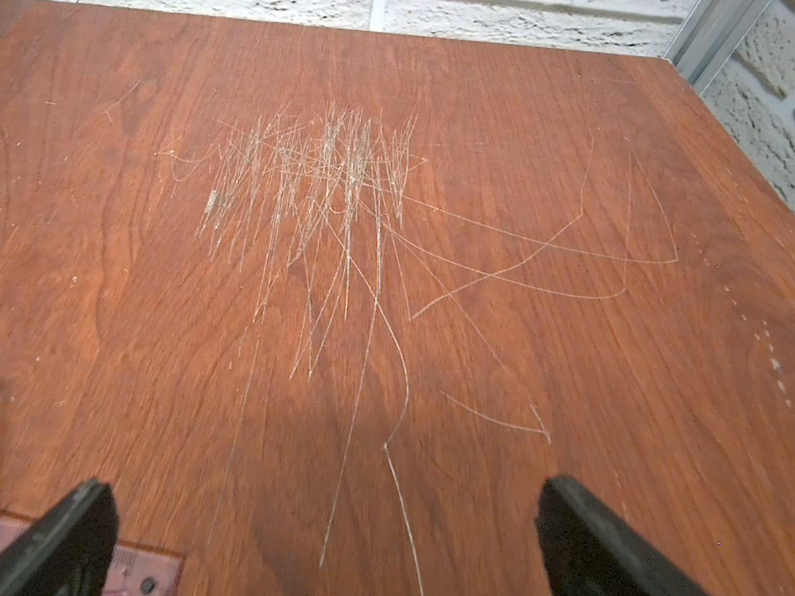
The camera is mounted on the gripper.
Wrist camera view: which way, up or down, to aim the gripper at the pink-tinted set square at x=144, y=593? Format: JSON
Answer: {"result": "down"}
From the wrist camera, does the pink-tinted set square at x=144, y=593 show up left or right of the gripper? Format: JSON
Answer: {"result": "left"}
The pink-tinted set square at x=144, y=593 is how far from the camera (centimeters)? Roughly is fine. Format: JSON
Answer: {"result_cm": 13}
